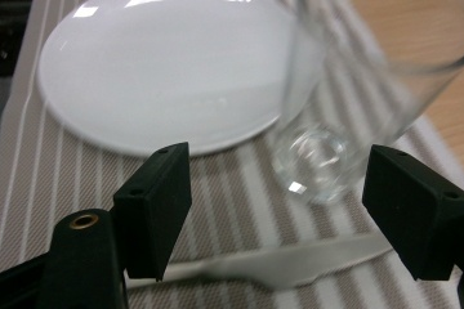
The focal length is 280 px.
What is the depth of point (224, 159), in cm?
18.7
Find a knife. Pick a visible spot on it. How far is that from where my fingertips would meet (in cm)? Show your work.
Where the fingertips would meet: pixel (276, 173), depth ≈ 11.4 cm
Knife: pixel (270, 267), depth ≈ 15.0 cm
Forward = object depth - fingertip depth = 15.0 - 11.4 = 3.6 cm
Right of the fingertips ≈ 0.0 cm
Down from the fingertips ≈ 5.3 cm
Total distance = √(forward² + right² + down²) = √(3.6² + 0.0² + 5.3²) = 6.4 cm
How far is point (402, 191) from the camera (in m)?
0.083
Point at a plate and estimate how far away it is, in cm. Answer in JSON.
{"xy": [166, 71], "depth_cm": 22.2}
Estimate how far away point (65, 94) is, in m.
0.191
